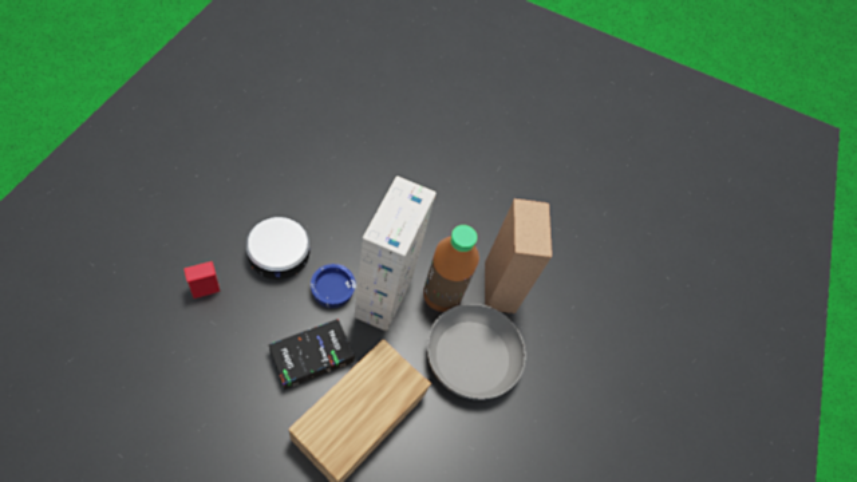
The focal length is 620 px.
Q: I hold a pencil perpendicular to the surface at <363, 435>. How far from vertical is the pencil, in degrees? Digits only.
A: 0
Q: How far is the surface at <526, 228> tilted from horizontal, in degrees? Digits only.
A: 0
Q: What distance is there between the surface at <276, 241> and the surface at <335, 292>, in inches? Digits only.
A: 4
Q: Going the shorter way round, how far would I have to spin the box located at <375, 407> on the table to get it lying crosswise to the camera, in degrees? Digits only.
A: 48
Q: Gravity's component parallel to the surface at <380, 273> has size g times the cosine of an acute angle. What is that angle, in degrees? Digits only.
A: 0
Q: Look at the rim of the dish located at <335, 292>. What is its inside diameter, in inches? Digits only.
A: 2
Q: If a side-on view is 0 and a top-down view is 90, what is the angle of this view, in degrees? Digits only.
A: 58
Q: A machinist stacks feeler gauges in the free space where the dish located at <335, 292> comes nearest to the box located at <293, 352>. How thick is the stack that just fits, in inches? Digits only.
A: 1
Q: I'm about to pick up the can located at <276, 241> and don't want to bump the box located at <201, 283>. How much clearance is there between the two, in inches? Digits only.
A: 2
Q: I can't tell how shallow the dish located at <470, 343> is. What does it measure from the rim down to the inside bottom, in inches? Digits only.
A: 1
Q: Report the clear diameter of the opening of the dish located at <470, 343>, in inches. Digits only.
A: 5
